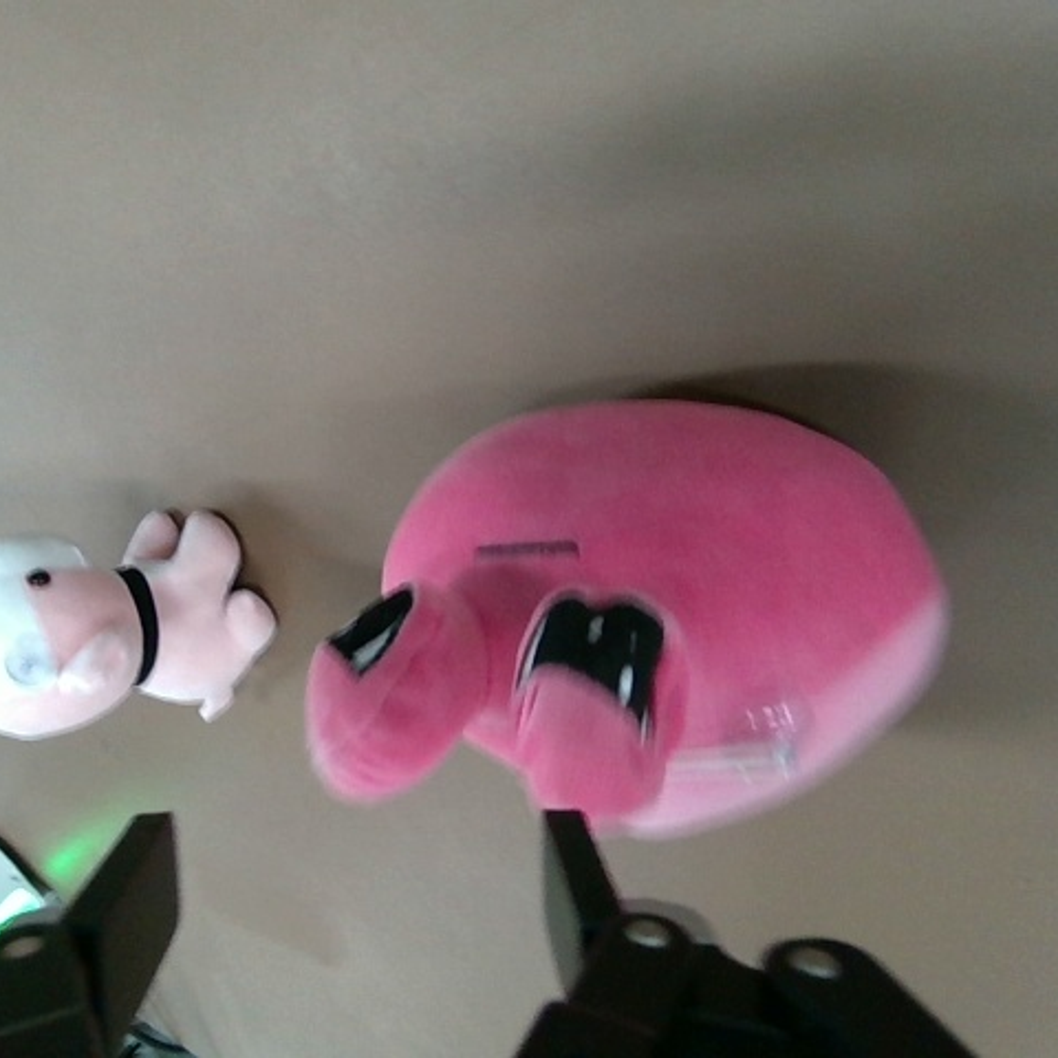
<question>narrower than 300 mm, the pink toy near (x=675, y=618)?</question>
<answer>Yep</answer>
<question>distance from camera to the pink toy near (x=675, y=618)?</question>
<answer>Somewhere near 22.7 cm.</answer>
